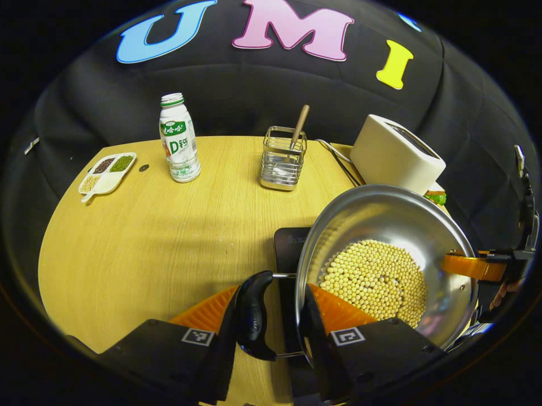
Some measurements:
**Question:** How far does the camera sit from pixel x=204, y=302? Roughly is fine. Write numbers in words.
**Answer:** Ten centimetres.

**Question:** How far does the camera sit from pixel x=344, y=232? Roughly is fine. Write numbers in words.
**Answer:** Twenty centimetres.

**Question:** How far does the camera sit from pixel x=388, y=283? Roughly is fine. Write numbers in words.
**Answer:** Seventeen centimetres.

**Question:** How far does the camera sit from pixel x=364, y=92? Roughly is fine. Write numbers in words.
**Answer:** Forty-six centimetres.

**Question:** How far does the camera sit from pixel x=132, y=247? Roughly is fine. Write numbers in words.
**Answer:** Twenty-three centimetres.

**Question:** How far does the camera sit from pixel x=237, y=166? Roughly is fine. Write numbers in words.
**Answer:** Forty centimetres.

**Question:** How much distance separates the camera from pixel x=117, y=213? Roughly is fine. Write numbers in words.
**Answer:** Twenty-seven centimetres.

